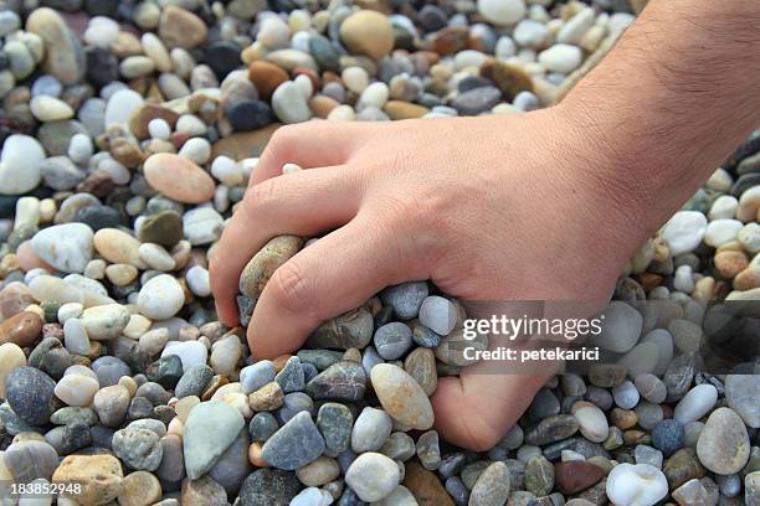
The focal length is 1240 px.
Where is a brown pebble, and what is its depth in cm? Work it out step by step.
Pixel: (179, 177)
Opposite edges: (145, 163), (212, 194)
Apparent size = √((212 - 145)² + (194 - 163)²) = 74 px
Real size ≈ 3.0 cm
Distance = focal length · real size / apparent size = 1240 · 3.0 / 74 = 50.3 cm
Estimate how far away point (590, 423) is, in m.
0.41
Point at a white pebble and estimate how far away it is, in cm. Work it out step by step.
Pixel: (684, 231)
Opposite edges: (669, 247), (702, 213)
Apparent size = √((702 - 669)² + (247 - 213)²) = 47 px
Real size ≈ 1.8 cm
Distance = focal length · real size / apparent size = 1240 · 1.8 / 47 = 47.5 cm
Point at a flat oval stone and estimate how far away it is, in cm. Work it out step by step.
Pixel: (200, 437)
Opposite edges: (188, 476), (225, 403)
Apparent size = √((225 - 188)² + (476 - 403)²) = 82 px
Real size ≈ 2.5 cm
Distance = focal length · real size / apparent size = 1240 · 2.5 / 82 = 37.8 cm
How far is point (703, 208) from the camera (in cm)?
49.4
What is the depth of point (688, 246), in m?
0.48
